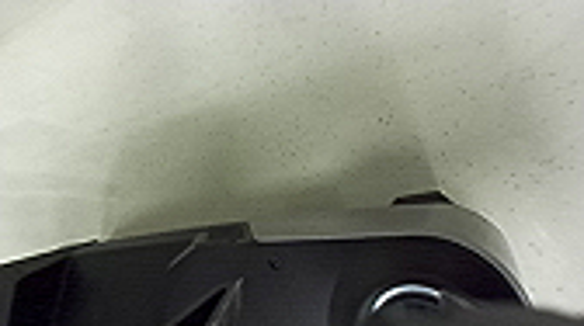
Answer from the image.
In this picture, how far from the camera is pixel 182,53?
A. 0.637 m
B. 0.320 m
A

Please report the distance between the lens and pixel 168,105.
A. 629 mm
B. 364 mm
A

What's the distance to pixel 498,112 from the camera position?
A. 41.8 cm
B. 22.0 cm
A

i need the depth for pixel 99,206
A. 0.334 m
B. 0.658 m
B

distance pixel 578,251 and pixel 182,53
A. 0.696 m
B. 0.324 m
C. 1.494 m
A

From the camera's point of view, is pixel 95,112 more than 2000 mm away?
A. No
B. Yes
A

